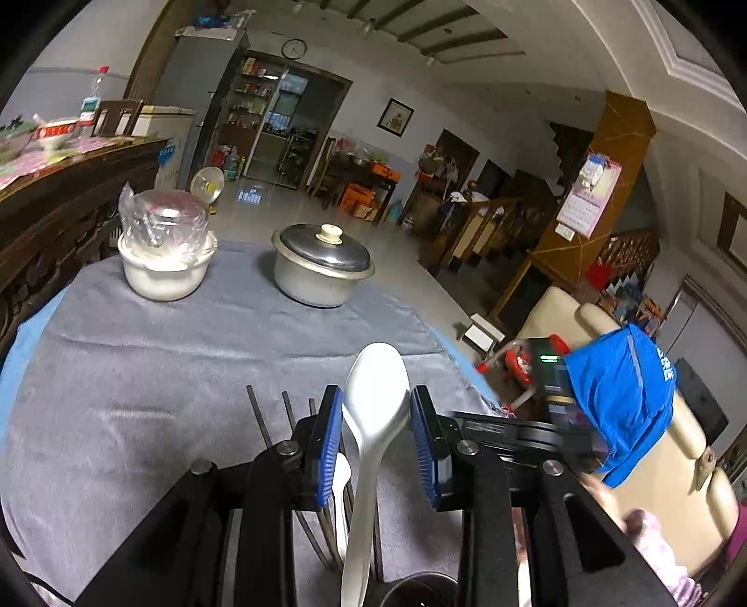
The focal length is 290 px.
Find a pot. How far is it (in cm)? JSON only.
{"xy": [320, 264], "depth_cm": 48.9}
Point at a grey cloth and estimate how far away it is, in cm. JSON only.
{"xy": [133, 388], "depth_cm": 24.4}
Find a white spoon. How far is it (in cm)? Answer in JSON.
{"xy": [377, 386], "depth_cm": 12.3}
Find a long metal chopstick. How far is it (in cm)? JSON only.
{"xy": [250, 391], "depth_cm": 33.6}
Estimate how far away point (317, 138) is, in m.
3.94
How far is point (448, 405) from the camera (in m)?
0.48
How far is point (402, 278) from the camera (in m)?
2.77
